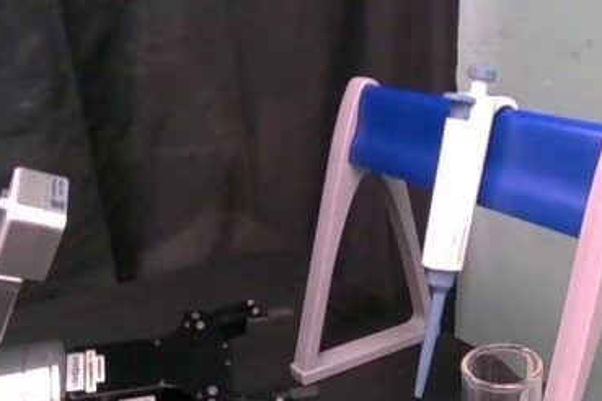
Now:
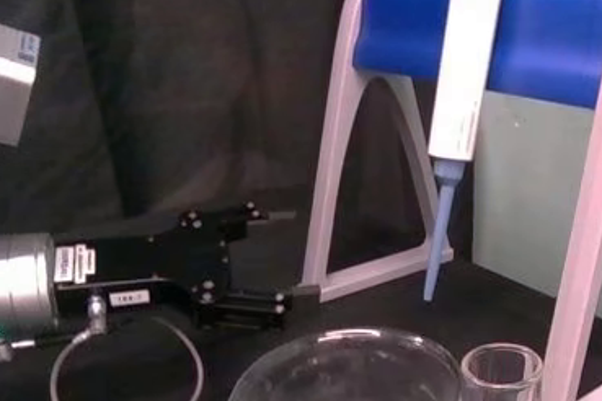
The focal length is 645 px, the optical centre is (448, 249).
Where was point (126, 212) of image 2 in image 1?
[119, 277]
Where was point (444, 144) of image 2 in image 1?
[437, 255]
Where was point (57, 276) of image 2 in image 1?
[69, 385]
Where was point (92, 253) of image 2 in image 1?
[101, 359]
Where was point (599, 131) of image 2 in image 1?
[582, 258]
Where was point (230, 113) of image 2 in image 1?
[223, 180]
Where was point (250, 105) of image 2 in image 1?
[243, 172]
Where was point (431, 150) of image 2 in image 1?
[425, 260]
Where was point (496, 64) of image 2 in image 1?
[487, 183]
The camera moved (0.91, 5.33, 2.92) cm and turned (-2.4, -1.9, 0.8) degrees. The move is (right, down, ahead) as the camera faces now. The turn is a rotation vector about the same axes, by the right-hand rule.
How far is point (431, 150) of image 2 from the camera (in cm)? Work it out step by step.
Match in image 1: (425, 260)
Lens distortion: small
Corrected for the turn = (425, 260) rotated by (2.4, 1.9, -0.8) degrees = (446, 233)
Disparity in y = 233 − 150 = 83 px
Pixels from centre = 233 − 249 = -16 px
Depth = (focal length × move down − pixels from centre × move ahead) ÷ disparity = (645 × 5.33 − (-16) × 2.92) ÷ 83 = (3437.85 − (-46.72)) ÷ 83 = 3484.57 ÷ 83 = 42.0 cm
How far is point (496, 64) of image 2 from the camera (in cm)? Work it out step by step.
Match in image 1: (487, 183)
Lens distortion: small
Corrected for the turn = (487, 183) rotated by (2.4, 1.9, -0.8) degrees = (508, 155)
Disparity in y = 155 − 64 = 91 px
Pixels from centre = 155 − 249 = -94 px
Depth = (focal length × move down − pixels from centre × move ahead) ÷ disparity = (645 × 5.33 − (-94) × 2.92) ÷ 91 = (3437.85 − (-274.48)) ÷ 91 = 3712.33 ÷ 91 = 40.8 cm
